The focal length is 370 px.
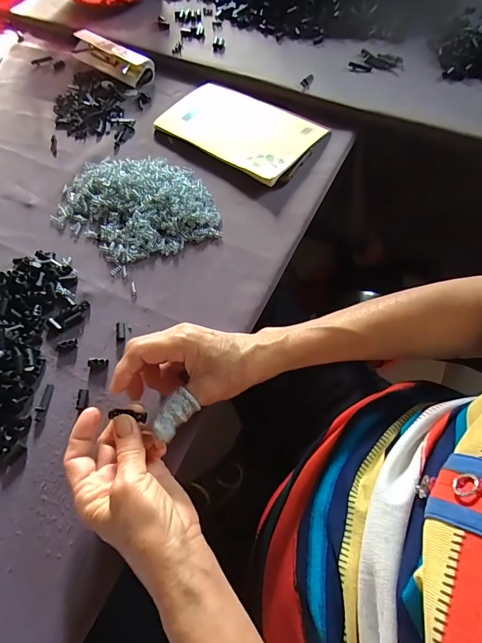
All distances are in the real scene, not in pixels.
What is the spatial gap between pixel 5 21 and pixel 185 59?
0.413 meters

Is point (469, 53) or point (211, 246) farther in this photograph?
point (469, 53)

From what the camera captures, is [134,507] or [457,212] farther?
[457,212]

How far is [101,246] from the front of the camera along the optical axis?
1.387 ft

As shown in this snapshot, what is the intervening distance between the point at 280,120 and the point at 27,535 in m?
0.556

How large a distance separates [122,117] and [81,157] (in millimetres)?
96

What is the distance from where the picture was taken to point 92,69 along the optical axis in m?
0.589

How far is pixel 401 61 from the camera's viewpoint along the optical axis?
1.784 ft

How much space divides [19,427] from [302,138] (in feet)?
1.545

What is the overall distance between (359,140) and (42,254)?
1.461 feet

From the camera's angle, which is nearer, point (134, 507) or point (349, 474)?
point (134, 507)

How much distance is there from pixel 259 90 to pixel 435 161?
0.889ft

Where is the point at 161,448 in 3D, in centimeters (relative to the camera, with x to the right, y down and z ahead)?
(-6.3, 9.9, 29.8)

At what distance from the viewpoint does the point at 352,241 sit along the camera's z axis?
818mm

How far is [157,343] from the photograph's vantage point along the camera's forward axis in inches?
11.22

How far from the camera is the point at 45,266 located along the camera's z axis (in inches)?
15.63

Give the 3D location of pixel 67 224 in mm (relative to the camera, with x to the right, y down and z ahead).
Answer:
(-213, -120, 440)

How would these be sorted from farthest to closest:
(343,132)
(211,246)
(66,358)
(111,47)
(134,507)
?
(111,47) > (343,132) > (211,246) > (66,358) > (134,507)

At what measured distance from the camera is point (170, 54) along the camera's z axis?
0.582 metres

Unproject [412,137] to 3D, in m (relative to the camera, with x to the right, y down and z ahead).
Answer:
(0.230, -0.249, 0.492)

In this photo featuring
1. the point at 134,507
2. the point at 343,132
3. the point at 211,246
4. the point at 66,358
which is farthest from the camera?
the point at 343,132

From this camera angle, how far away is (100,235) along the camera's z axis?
43.0 centimetres

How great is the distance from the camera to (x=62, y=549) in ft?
0.972
